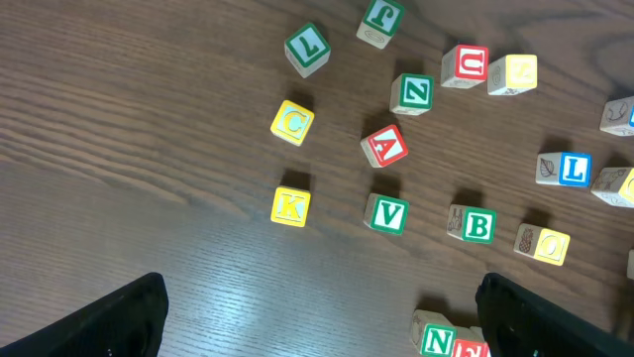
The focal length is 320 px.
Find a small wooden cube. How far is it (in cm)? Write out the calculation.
Pixel: (307, 48)
Edge pixels: (291, 62), (323, 38)
Apparent size = sqrt((323 - 291)**2 + (62 - 38)**2) = 40 px
Real size ~ 3.4 cm
Depth = focal length * real size / apparent size = 320 * 3.4 / 40 = 27.2 cm
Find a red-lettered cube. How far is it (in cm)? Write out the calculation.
Pixel: (466, 59)
Edge pixels: (442, 66), (487, 66)
Apparent size = 487 - 442 = 45 px
Real size ~ 3.9 cm
Depth = focal length * real size / apparent size = 320 * 3.9 / 45 = 27.7 cm
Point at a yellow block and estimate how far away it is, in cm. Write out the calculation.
Pixel: (293, 118)
Edge pixels: (284, 139), (300, 106)
Apparent size = sqrt((300 - 284)**2 + (139 - 106)**2) = 37 px
Real size ~ 3.1 cm
Depth = focal length * real size / apparent size = 320 * 3.1 / 37 = 26.8 cm
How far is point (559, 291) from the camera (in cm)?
32.9
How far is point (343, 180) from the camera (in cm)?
31.1
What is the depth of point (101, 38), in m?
0.293
